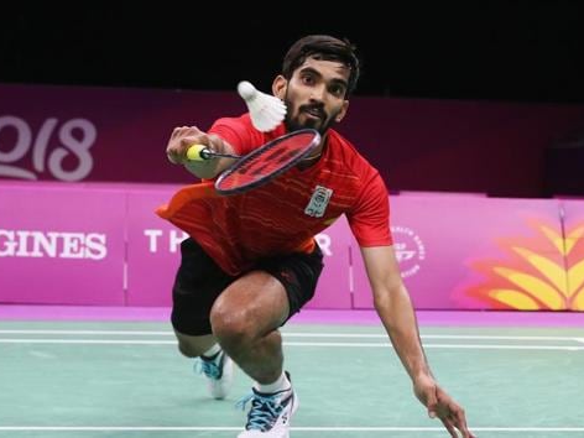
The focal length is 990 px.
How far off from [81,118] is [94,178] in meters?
0.88

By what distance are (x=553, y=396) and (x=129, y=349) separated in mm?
2451

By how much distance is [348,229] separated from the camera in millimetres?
7850

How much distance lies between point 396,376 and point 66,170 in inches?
383

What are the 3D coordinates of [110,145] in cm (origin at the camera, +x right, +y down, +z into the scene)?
(-260, -106, 1419)

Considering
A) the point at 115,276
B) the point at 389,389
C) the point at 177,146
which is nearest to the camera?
the point at 177,146

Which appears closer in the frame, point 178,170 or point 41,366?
point 41,366

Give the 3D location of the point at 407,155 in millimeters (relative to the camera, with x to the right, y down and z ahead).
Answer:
(1744, -960, 14886)

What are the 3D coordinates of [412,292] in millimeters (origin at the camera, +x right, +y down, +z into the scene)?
(957, 584, 7837)

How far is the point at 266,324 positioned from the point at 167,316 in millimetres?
4034

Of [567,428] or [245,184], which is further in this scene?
[567,428]

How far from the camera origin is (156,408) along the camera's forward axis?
4.16 metres

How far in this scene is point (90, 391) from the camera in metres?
4.46

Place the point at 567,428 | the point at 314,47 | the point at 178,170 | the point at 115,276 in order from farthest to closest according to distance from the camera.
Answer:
the point at 178,170 → the point at 115,276 → the point at 567,428 → the point at 314,47

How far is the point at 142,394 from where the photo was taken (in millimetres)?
4463

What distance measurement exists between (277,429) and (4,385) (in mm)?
1680

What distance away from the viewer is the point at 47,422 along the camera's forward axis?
3821 mm

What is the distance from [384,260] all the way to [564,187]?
12294mm

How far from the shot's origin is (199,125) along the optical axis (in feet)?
46.2

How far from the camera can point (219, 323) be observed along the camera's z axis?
3.29 meters

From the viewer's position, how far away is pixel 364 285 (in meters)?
7.78

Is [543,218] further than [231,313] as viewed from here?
Yes

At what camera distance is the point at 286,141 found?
281cm
